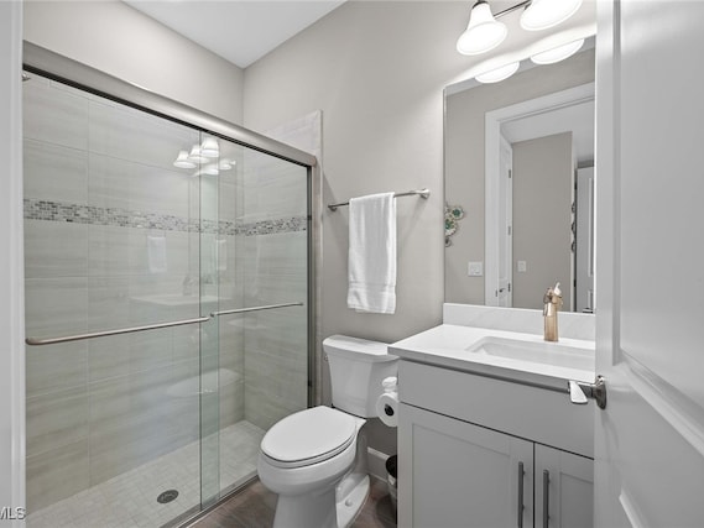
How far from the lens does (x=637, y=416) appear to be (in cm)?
45

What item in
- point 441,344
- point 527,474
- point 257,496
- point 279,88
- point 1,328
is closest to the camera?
point 1,328

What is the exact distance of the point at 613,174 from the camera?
58 centimetres

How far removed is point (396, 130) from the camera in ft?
5.70

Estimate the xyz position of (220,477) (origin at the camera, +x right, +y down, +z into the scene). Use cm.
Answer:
(-65, 105, 161)

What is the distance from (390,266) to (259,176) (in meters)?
0.87

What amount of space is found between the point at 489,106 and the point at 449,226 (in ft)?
1.75

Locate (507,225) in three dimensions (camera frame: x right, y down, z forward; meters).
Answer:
(0.65, -0.16, 1.45)

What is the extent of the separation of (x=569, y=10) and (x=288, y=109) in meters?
1.56

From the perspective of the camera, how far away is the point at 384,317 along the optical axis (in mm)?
1787

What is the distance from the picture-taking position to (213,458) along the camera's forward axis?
5.26 ft

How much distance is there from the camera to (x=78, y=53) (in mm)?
1640

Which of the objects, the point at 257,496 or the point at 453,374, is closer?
the point at 453,374

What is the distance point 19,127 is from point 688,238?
3.03ft

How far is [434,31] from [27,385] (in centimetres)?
234

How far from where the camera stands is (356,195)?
6.19 ft

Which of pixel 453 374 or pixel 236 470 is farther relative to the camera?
pixel 236 470

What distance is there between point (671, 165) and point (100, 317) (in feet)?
5.66

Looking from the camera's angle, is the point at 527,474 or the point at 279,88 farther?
the point at 279,88

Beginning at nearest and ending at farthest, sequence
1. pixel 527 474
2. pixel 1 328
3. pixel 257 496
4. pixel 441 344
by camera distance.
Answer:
pixel 1 328, pixel 527 474, pixel 441 344, pixel 257 496

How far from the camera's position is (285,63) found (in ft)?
7.31

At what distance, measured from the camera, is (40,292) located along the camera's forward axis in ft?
4.06

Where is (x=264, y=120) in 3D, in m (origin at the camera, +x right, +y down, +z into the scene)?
(-0.64, -1.03, 2.38)
